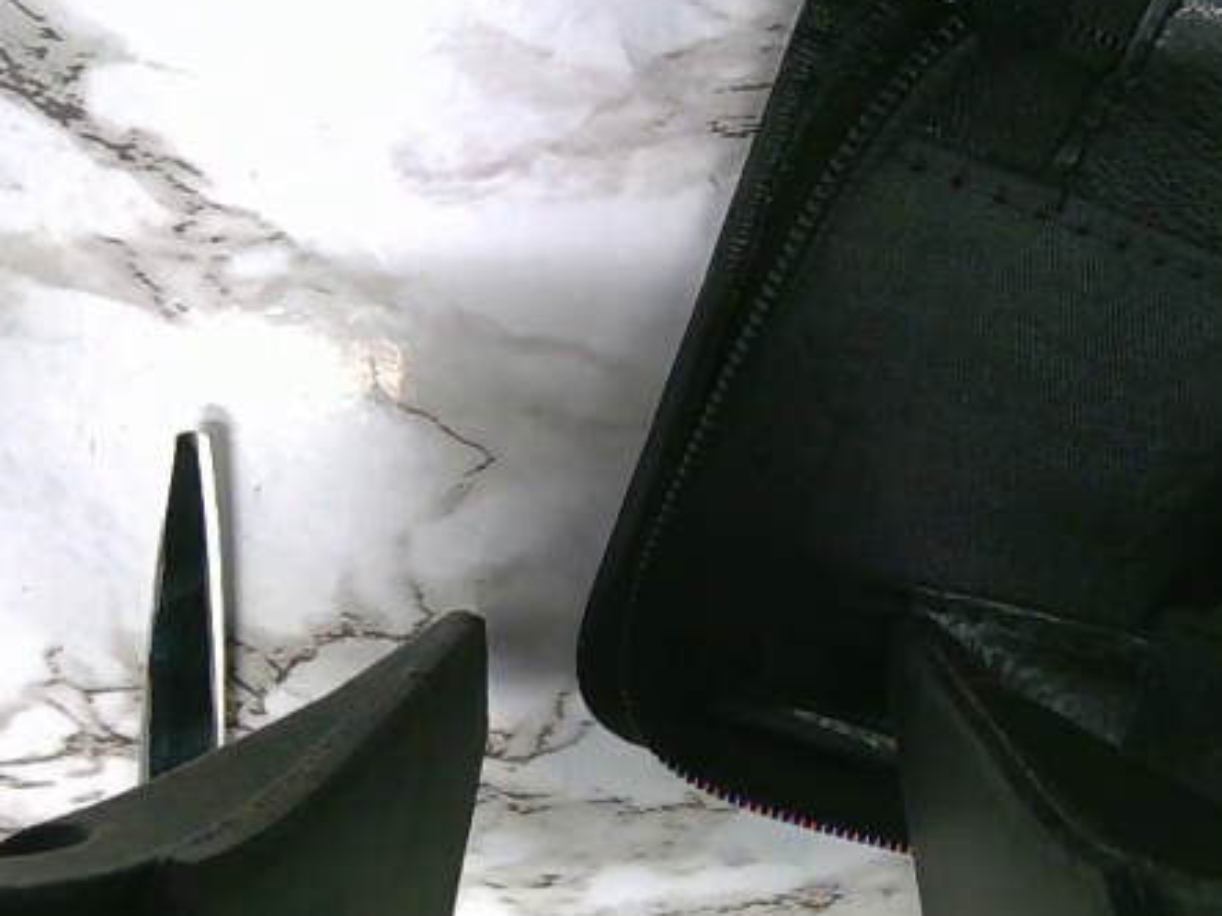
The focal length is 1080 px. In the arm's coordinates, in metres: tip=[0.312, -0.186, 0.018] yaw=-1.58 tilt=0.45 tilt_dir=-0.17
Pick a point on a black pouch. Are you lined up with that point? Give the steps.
Black pouch: pixel (1148, 337)
Spot straight below the gripper: (688, 632)
Error right in the picture ≈ 0.061 m
Error up in the picture ≈ 0.041 m
Picture right, in the arm's axes = (cos(yaw), sin(yaw)) = (cos(-1.58), sin(-1.58)) = (-0.009, -1.000)
Picture up, in the arm's axes = (-sin(yaw), cos(yaw)) = (1.000, -0.009)
Move = error right × picture right + error up × picture up = 0.061 × (-0.009, -1.000) + 0.041 × (1.000, -0.009) = (0.040, -0.061) m
New position = tip + move = (0.312, -0.186) + (0.040, -0.061) = (0.352, -0.247) m
Length of the move = √(0.040² + (-0.061)²) = 0.073 m
Lined up (within 0.02 m)? 0.073 ≥ 0.02, so no
